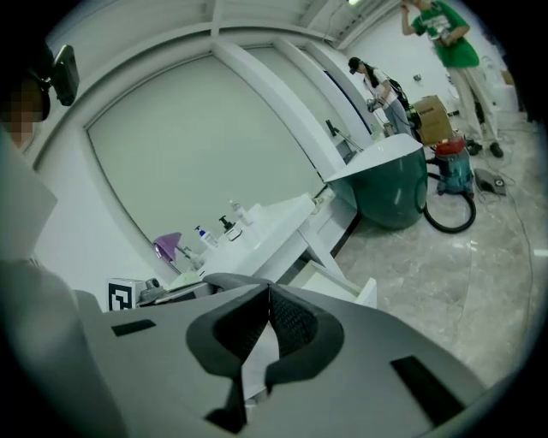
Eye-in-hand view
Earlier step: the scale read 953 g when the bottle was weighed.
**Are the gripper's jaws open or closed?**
The gripper looks nearly closed, with its jaws meeting at the far end.

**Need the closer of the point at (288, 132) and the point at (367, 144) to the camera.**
point at (288, 132)

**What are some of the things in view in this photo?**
People, a white table, bottles, a cardboard box, a vacuum cleaner

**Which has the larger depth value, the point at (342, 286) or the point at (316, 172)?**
point at (316, 172)

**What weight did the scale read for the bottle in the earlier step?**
953 g

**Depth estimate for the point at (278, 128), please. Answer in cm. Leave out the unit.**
107.3

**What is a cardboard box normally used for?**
It is normally used for packing, storing or shipping things.

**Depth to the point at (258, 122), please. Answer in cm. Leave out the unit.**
99.6

